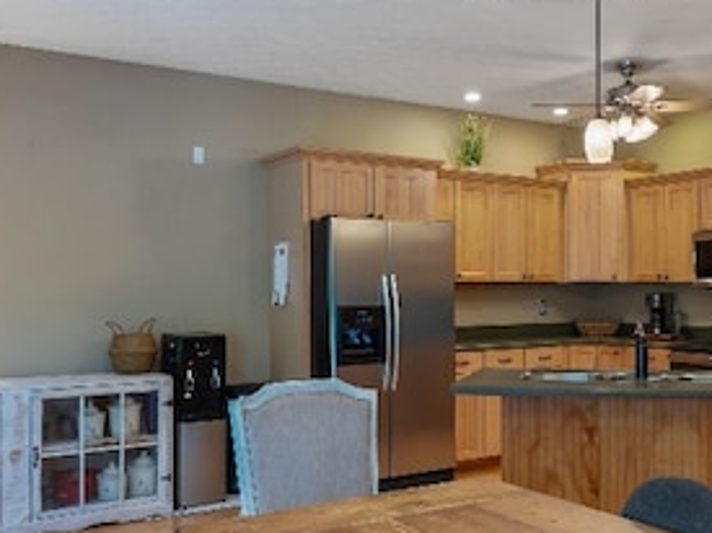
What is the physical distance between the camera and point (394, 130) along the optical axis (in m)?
6.25

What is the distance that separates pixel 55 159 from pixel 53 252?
53 centimetres

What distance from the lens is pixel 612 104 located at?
442 centimetres

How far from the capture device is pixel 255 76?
567 cm

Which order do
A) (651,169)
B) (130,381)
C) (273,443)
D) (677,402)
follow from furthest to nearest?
(651,169) > (130,381) > (677,402) > (273,443)

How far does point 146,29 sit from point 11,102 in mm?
970

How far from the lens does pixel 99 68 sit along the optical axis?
5.37 metres

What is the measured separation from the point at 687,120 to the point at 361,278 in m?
2.95

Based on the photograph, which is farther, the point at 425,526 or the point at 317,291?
the point at 317,291

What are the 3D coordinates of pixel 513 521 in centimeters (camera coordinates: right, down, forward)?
(40, 64, 208)

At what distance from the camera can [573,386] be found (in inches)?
127

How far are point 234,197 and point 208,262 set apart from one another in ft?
1.49

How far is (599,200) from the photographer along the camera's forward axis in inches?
255

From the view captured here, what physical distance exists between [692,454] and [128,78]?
155 inches

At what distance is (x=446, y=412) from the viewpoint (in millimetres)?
5538

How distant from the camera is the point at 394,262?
5372 mm

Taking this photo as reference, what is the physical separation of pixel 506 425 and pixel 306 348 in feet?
6.49

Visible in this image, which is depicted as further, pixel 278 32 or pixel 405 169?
pixel 405 169

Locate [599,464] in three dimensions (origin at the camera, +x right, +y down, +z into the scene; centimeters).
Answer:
(99, 81, 335)

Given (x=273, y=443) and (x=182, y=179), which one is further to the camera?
(x=182, y=179)

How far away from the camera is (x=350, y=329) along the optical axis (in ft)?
17.1

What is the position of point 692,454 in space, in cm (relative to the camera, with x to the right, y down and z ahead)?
(133, 74, 319)

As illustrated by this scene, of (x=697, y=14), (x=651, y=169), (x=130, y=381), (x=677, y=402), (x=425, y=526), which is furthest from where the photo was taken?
(x=651, y=169)
